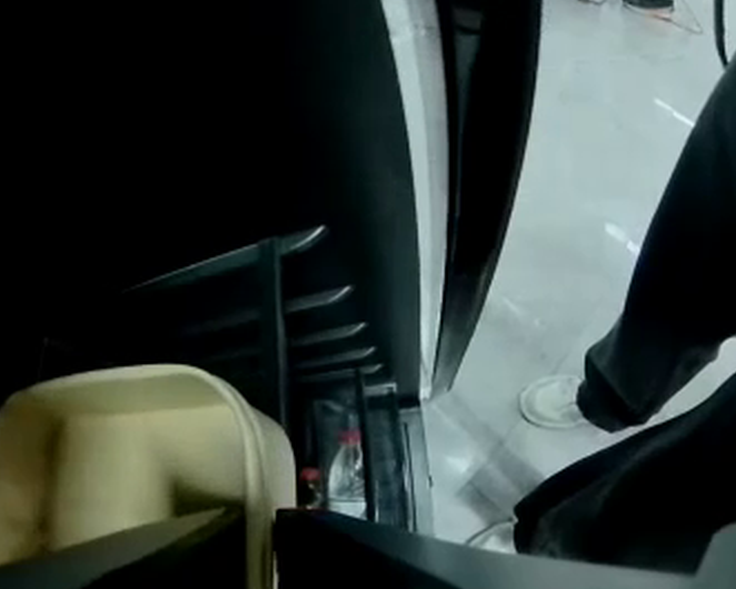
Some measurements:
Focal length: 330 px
please estimate depth for pixel (336, 330)
Answer in millimeters. Roughly is fine. Say it as you would aloud. Three hundred eight millimetres.
What's nearer the camera in this picture, pixel (416, 216) or pixel (512, 465)? Pixel (416, 216).
Pixel (561, 376) vs pixel (372, 305): is the first one farther from the camera? Return a boolean. True
How far does the camera sit from pixel (512, 307), in millimeters? Roughly is fine. Say it as you would aloud. Eight hundred sixty-eight millimetres.
i need the depth for pixel (374, 236)
Answer in millimeters. Roughly is fine. Say it as you would aloud. Two hundred three millimetres.
